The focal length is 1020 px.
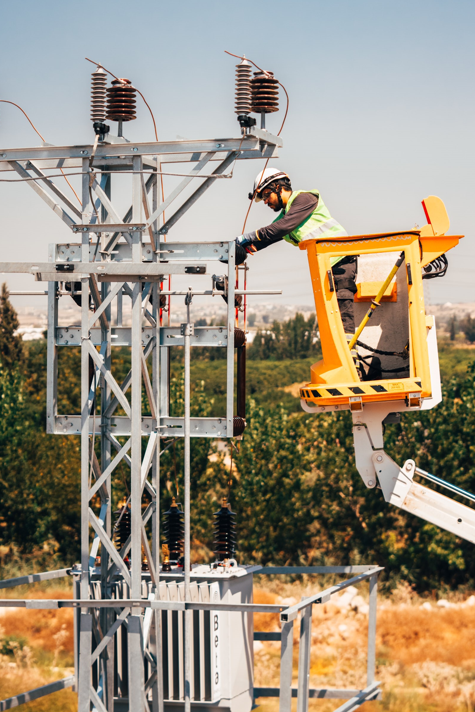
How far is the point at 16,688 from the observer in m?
31.4

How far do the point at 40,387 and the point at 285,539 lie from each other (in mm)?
27421

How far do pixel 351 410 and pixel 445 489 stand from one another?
3572cm

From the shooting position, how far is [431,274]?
10089 millimetres

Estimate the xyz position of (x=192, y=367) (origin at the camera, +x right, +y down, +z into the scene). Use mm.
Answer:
(-3001, 764, 67759)

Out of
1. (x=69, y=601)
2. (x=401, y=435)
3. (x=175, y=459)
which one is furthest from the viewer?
(x=401, y=435)

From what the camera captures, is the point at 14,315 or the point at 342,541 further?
the point at 14,315

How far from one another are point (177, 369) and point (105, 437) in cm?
3747

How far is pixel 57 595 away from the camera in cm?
3549

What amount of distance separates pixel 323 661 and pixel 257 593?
3.12m

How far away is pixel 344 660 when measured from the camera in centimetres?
3182

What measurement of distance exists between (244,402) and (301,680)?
9.50 ft

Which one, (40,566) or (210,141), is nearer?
(210,141)

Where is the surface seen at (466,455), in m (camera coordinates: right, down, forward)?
(8.95, 3.89, 40.22)

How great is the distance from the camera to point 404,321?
9.89 metres

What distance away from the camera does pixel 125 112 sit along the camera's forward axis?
10.4 metres

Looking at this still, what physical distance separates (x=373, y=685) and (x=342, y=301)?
4.13 m

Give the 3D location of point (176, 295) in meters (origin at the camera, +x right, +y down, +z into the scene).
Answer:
(-0.63, -0.63, 10.48)

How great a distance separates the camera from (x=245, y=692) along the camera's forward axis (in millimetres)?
10742

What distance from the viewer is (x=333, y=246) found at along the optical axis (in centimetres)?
973

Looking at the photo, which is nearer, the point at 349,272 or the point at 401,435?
the point at 349,272

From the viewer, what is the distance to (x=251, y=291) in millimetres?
10161

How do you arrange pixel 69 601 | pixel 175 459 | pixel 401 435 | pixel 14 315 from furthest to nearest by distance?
pixel 14 315 > pixel 401 435 > pixel 175 459 > pixel 69 601
